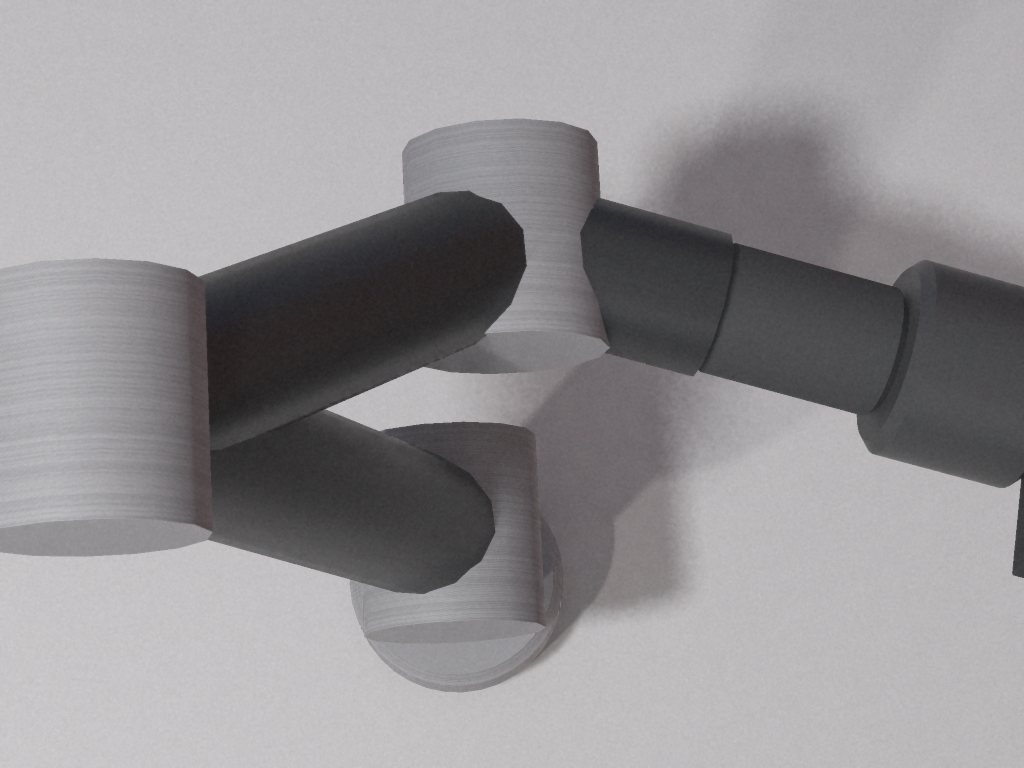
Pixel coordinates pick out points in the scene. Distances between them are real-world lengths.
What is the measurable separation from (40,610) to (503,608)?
0.254 metres

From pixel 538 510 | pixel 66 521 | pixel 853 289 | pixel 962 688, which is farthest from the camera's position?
pixel 962 688

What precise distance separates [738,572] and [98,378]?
1.541 ft

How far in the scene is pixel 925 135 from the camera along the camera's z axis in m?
1.212

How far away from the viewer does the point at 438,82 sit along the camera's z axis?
121.7cm

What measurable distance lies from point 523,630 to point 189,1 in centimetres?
34.4

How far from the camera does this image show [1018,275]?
1200 mm

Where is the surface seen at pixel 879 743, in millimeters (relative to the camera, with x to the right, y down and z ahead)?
(146, 143, 1161)

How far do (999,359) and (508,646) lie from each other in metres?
0.276

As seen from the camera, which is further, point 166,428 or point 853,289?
point 853,289

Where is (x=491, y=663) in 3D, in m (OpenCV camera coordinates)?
(-0.008, 0.109, 1.133)

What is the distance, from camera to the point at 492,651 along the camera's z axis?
1.133 meters

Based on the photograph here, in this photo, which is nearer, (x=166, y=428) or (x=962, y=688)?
(x=166, y=428)

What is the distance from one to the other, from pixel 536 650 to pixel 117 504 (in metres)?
0.413

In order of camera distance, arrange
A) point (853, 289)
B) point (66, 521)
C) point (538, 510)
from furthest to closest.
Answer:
point (538, 510), point (853, 289), point (66, 521)

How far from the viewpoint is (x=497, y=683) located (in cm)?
115.8

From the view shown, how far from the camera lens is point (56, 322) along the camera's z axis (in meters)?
0.760

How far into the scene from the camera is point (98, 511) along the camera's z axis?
749mm

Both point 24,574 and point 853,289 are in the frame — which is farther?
point 24,574

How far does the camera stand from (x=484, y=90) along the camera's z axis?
121.6 centimetres

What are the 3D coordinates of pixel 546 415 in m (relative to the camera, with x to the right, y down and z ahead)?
(0.014, 0.013, 1.188)

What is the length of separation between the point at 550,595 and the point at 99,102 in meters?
0.285

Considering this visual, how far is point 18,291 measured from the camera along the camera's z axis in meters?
0.765
